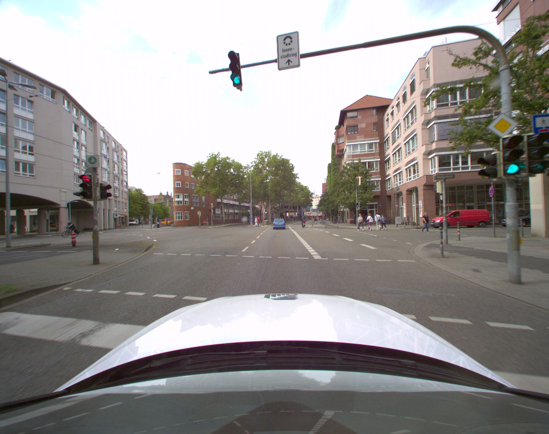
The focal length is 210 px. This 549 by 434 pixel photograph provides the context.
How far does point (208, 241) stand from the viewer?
44.4 feet

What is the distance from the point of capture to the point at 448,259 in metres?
6.69

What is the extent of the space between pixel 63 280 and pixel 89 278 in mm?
478

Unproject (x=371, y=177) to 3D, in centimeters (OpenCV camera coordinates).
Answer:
(1694, -685, 3752)

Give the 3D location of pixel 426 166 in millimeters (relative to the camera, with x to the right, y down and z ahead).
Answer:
(17295, -5663, 24065)

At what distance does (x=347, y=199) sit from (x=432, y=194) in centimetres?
1030

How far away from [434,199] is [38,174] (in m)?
49.6

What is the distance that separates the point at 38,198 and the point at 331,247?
3943cm

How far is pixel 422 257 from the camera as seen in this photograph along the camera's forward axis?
7.17 metres

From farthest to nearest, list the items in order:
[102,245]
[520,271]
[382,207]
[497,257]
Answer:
1. [382,207]
2. [102,245]
3. [497,257]
4. [520,271]

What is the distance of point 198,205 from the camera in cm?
6344

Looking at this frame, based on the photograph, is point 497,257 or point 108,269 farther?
point 497,257

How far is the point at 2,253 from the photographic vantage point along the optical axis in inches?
392

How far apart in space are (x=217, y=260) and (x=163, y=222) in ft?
241

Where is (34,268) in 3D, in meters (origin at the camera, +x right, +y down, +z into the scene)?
(-7.59, 1.62, 6.41)

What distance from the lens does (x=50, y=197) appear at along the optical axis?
2788 centimetres

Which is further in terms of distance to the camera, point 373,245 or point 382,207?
point 382,207

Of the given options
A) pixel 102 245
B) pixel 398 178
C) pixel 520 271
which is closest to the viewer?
pixel 520 271

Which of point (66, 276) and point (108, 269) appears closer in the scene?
point (66, 276)

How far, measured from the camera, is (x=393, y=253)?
8054 millimetres

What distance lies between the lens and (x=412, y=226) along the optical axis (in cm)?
2459

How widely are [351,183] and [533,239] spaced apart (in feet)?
77.5

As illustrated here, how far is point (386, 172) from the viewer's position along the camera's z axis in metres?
37.8
